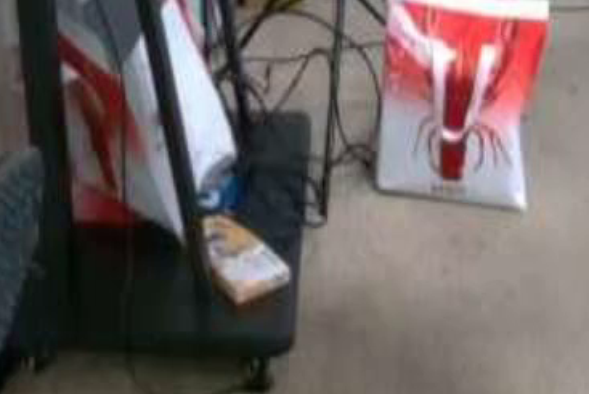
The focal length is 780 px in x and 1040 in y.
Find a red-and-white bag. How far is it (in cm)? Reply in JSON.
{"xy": [463, 44], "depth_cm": 141.8}
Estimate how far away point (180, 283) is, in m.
1.126
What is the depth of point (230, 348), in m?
1.039
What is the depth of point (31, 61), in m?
1.009
